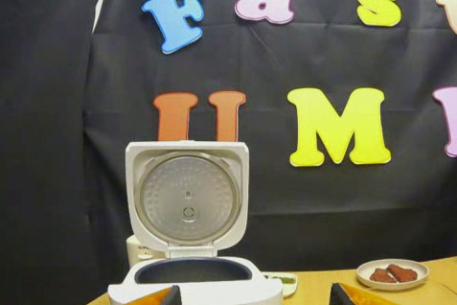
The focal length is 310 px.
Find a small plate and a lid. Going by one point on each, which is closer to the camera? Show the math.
Small plate: pixel (375, 265), depth ≈ 77.5 cm
Lid: pixel (187, 176), depth ≈ 53.9 cm
Compare the depths: 53.9 < 77.5
Closer to the camera: lid
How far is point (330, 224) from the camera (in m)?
0.918
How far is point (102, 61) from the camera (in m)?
0.977
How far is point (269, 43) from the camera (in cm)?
98.9
